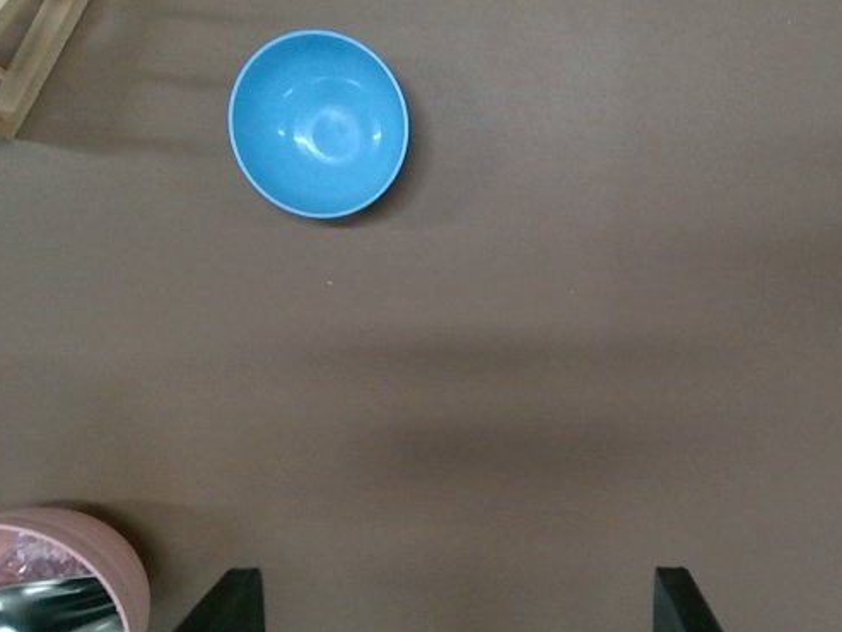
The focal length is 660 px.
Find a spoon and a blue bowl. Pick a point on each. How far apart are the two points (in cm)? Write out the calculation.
Spoon: pixel (16, 631), depth ≈ 56.3 cm
Blue bowl: pixel (316, 111), depth ≈ 51.9 cm
Gap in the image plane ≈ 50.8 cm
Depth gap = 56.3 - 51.9 = 4.4 cm
Distance = √(gap in the image plane² + depth gap²) = √(50.8² + 4.4²) = 51.0 cm
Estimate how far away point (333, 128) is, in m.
0.525
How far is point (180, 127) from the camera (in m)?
0.537
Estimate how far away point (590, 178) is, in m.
0.542
